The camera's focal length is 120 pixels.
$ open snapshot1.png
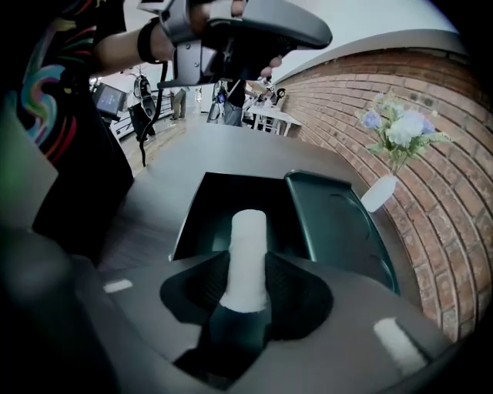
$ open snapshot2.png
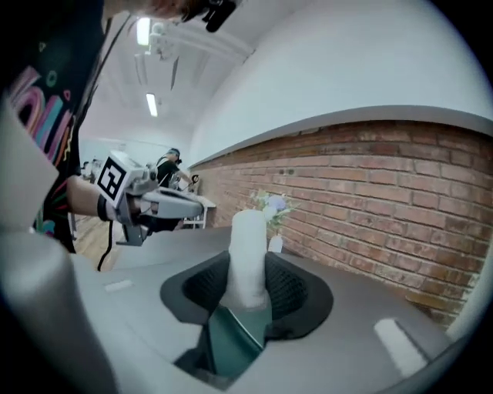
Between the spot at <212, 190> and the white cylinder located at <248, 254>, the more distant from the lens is the spot at <212, 190>.
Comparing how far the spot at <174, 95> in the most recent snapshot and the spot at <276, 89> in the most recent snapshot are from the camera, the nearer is the spot at <276, 89> in the most recent snapshot.
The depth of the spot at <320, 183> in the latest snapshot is 1.6 ft.
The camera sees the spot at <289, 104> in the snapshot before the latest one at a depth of 4.8 ft.
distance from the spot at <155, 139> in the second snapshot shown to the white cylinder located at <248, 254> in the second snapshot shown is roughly 16.7 ft
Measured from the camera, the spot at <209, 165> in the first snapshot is 1.0 ft away.
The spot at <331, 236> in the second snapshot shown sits 1.4 ft from the camera.
